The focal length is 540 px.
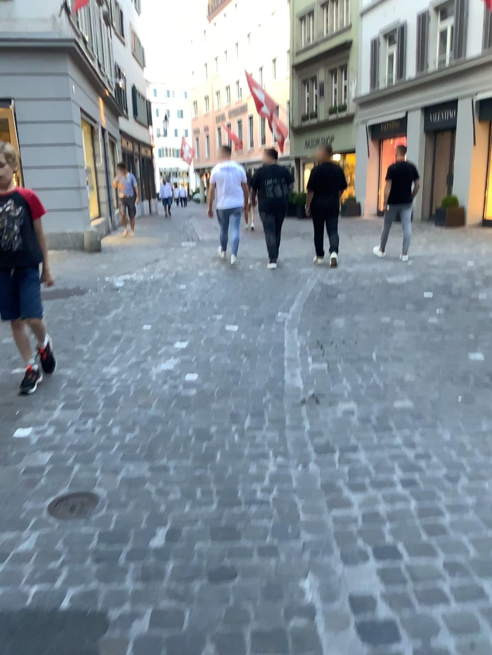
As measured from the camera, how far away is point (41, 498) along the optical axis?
2135 millimetres

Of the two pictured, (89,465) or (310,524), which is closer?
(310,524)

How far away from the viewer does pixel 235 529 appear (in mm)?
1936

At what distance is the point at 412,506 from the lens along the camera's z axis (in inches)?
80.7

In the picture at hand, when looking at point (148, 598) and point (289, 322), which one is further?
point (289, 322)

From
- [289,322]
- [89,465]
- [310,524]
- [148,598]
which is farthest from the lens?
[289,322]

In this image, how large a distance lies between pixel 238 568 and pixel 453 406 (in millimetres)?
1681

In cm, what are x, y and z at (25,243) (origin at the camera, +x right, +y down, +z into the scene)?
(-126, -44, 312)

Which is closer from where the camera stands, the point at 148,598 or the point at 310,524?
the point at 148,598

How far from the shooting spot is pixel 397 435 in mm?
2641

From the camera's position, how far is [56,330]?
15.2 ft

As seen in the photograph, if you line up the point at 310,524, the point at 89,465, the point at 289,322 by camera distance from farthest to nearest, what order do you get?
the point at 289,322 > the point at 89,465 > the point at 310,524

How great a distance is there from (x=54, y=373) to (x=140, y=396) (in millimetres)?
760

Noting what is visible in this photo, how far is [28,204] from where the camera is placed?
3.13 m

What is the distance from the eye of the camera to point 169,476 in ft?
7.53

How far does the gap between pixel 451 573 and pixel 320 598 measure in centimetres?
43

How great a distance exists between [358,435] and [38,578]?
157cm

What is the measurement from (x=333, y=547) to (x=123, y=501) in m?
0.82

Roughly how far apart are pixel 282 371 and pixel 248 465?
134cm

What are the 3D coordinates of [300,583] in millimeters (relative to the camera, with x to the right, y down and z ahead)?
(169, 812, 1675)

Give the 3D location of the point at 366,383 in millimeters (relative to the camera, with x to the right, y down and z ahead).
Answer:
(752, 393, 3363)

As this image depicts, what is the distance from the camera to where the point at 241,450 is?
255 cm

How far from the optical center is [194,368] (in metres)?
3.70
